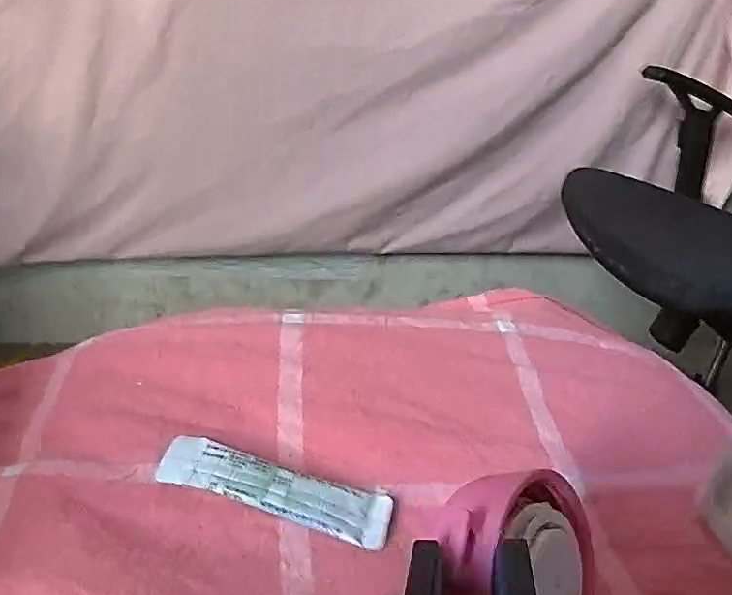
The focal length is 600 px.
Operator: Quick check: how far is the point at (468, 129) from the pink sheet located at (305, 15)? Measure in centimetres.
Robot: My estimate is 36.3 cm.
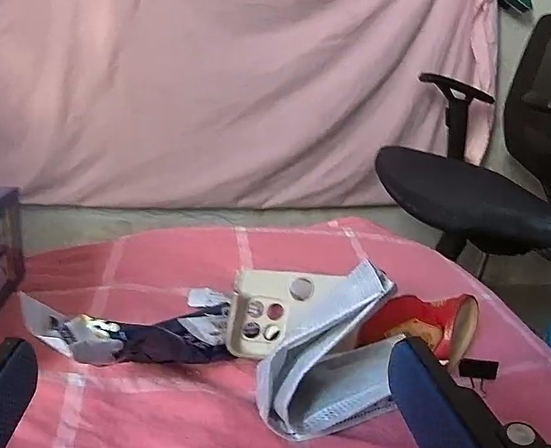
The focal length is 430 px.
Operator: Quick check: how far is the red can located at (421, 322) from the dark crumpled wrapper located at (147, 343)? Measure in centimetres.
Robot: My estimate is 15.8 cm.
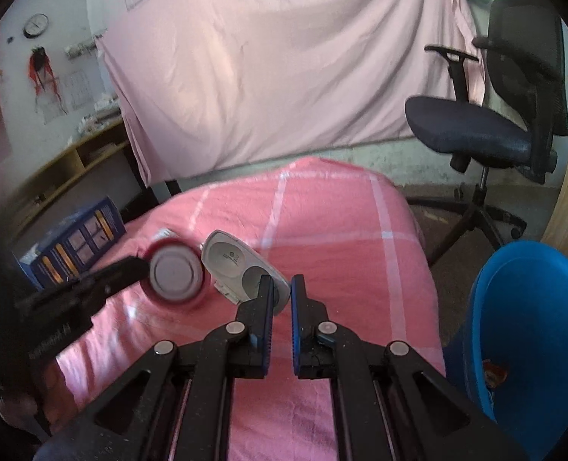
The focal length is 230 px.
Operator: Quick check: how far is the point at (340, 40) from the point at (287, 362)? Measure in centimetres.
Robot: My estimate is 108.2 cm.
